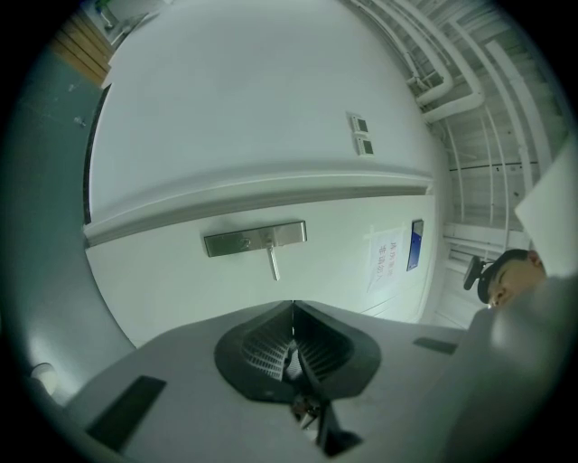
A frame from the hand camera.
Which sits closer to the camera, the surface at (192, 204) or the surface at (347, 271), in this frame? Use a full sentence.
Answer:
Of the surface at (192, 204) and the surface at (347, 271), the one in front from the camera's view is the surface at (192, 204).
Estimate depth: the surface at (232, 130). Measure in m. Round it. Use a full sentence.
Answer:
The surface at (232, 130) lies at roughly 0.45 m from the camera.
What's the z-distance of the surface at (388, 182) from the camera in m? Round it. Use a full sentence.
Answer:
Measured from the camera, the surface at (388, 182) is 0.58 m away.
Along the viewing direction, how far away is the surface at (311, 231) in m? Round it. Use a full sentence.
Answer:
The surface at (311, 231) lies at roughly 0.51 m from the camera.
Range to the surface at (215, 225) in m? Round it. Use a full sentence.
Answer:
In this image, the depth of the surface at (215, 225) is roughly 0.45 m.
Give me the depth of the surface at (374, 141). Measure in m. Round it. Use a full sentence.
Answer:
Seen from the camera, the surface at (374, 141) lies at a depth of 0.56 m.
